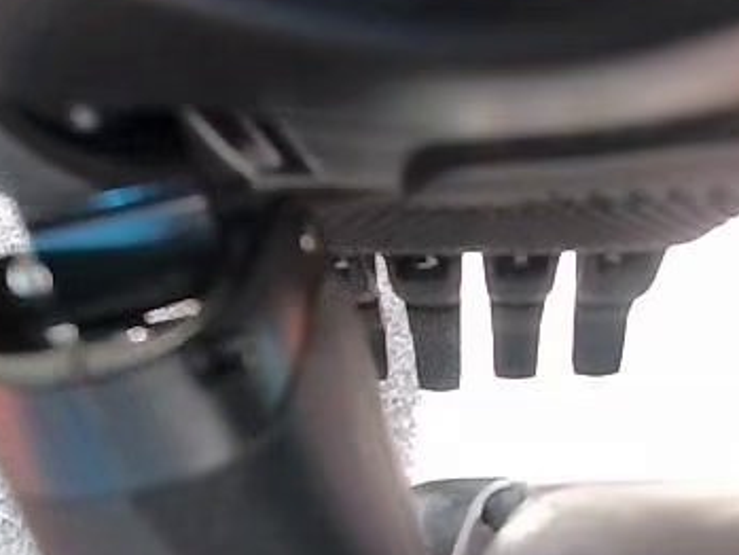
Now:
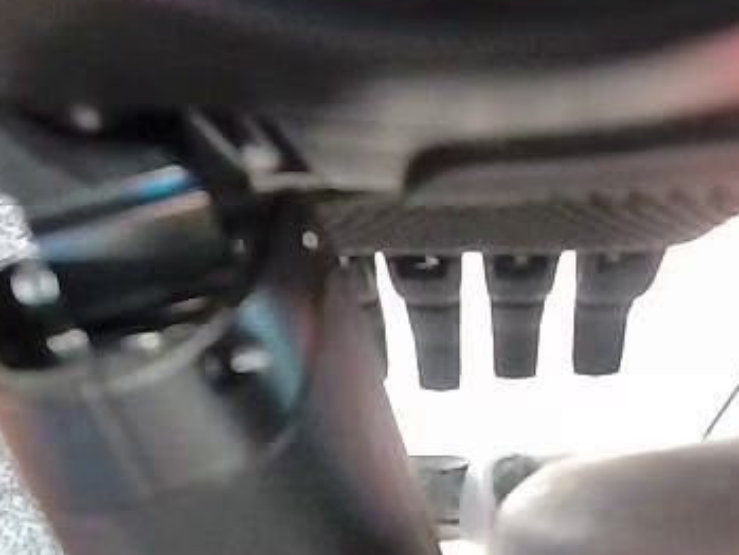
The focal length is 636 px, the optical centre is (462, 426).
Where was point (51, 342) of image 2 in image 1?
on the gripper
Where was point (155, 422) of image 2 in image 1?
moved
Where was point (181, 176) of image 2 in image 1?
moved
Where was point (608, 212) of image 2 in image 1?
on the gripper
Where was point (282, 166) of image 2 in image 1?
on the gripper
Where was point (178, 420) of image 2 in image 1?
moved
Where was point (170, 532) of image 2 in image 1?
moved
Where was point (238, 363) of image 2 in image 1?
moved
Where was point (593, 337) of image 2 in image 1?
on the gripper
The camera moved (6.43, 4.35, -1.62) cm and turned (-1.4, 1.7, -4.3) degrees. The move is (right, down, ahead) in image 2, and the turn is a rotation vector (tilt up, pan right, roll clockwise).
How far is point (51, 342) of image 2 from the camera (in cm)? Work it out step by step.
Same point in image 1: it moves with the camera, so can't triangulate
Estimated depth: about 5.9 cm
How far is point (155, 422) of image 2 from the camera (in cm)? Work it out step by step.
Same point in image 1: it moved, so can't triangulate
Estimated depth: about 5.8 cm
